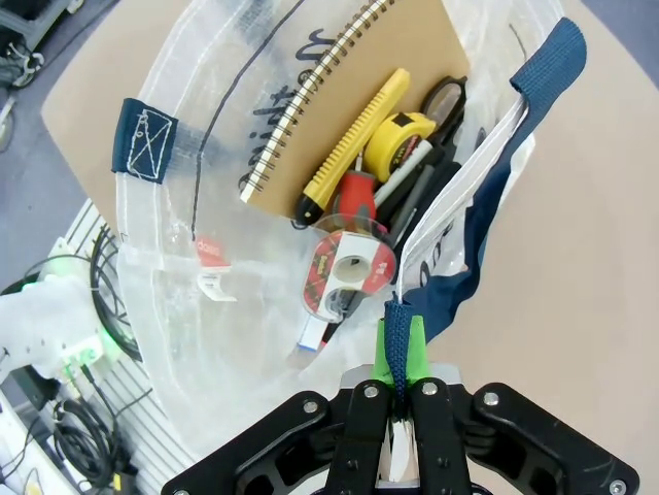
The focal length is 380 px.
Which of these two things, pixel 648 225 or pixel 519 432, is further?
pixel 648 225

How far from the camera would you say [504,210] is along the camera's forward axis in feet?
1.143

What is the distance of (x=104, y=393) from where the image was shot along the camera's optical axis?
1.707ft

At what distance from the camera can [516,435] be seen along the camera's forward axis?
0.082 meters

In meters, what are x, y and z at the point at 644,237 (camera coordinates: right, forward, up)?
(0.366, 0.318, 0.024)

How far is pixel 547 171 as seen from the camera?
0.340 metres

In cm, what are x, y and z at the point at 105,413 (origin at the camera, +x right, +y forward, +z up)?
(-36.3, 51.5, -25.6)

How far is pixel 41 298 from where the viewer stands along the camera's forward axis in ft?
1.427

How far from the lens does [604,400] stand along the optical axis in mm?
325

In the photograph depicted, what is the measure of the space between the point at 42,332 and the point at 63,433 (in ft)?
0.828

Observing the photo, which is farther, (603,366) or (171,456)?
(171,456)

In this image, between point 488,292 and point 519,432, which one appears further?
point 488,292

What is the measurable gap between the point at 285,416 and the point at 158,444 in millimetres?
545

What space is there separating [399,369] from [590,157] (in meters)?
0.374

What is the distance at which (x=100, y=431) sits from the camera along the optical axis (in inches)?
19.88

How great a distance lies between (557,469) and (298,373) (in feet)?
1.052

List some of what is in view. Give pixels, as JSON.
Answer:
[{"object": "yellow cutter", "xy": [355, 135]}, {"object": "yellow tape measure", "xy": [401, 139]}, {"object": "brown spiral notebook", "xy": [350, 103]}, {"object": "shopping bag", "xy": [166, 249]}, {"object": "red tape roll", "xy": [350, 263]}]

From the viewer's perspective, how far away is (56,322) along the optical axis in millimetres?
442
